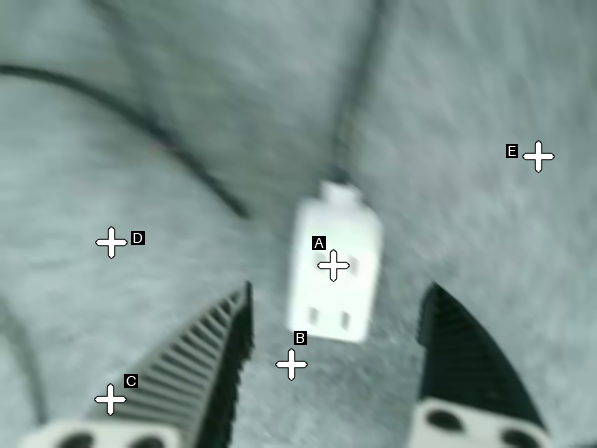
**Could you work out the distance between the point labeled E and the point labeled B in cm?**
12.9 cm.

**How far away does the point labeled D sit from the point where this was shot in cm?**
17.5 cm.

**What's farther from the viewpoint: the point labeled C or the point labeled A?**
The point labeled A.

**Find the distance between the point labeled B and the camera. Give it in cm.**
18.7 cm.

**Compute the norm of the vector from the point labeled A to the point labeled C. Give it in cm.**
8.7 cm.

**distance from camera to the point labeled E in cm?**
15.1 cm.

